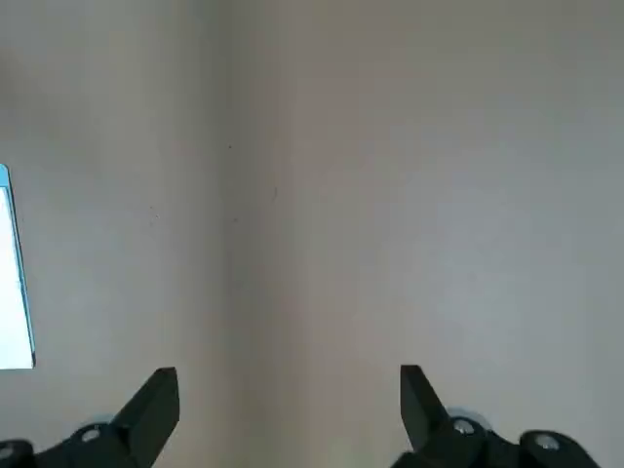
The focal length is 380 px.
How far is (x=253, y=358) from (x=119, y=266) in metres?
0.263

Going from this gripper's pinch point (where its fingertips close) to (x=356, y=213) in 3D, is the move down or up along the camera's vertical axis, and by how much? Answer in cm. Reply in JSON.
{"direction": "up", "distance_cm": 9.0}

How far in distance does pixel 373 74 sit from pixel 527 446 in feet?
1.840

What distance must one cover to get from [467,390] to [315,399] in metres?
0.263

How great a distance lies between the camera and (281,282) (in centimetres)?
61.1

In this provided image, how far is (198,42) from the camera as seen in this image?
1.809 feet

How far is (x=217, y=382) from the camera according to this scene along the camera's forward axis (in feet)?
2.074

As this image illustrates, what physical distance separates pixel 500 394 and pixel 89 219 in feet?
2.431

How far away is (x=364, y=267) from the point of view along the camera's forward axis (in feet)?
2.008

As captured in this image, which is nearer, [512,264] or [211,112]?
[211,112]

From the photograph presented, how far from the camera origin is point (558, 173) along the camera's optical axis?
59.6 cm

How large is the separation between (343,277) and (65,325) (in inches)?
18.06

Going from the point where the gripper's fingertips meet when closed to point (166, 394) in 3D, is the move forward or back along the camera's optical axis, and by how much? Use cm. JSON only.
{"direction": "back", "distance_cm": 2.7}

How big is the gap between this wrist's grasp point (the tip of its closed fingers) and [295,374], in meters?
0.512

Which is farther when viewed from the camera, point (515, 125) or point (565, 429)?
point (565, 429)

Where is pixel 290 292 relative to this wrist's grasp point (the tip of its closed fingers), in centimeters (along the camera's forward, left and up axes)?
(45.9, 2.9, -3.9)

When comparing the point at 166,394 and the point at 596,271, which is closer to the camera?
the point at 166,394

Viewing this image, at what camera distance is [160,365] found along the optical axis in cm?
62.4

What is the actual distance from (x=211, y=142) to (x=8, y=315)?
0.427m

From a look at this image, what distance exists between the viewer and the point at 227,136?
1.883ft

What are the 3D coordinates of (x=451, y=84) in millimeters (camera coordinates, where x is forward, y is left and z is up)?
(571, -211, 231)

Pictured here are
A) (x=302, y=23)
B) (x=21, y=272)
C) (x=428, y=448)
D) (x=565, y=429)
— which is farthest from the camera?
(x=565, y=429)

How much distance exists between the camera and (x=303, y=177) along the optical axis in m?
0.588

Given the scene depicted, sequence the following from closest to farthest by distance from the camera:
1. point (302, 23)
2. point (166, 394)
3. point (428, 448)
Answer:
point (428, 448) < point (166, 394) < point (302, 23)

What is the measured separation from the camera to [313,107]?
572 mm

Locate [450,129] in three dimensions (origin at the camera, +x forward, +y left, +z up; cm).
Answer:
(58.2, -21.3, 16.5)

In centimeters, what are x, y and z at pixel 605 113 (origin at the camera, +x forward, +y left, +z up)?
(58.2, -45.5, 19.0)
